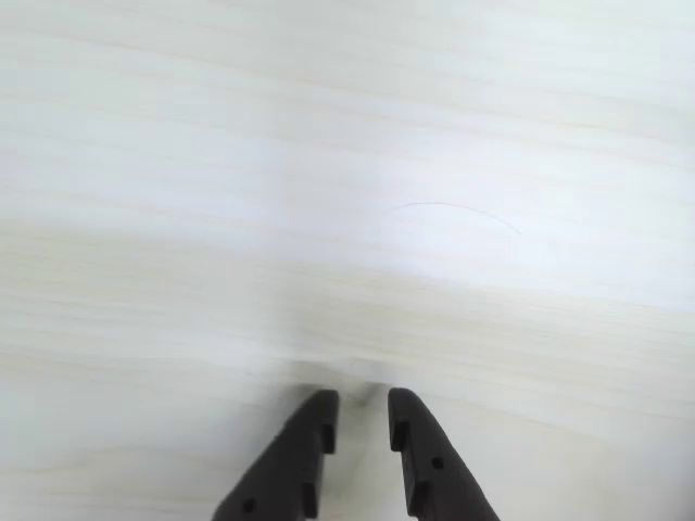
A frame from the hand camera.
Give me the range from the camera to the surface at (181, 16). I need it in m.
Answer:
Somewhere near 0.109 metres.
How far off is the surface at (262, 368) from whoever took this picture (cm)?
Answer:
That's 11.6 centimetres.
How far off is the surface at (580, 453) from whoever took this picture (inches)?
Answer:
Depth: 4.6 inches.
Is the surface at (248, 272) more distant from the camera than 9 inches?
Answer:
No.
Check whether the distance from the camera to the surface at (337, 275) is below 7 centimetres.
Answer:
No.
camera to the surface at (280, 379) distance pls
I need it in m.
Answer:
0.114 metres from the camera.
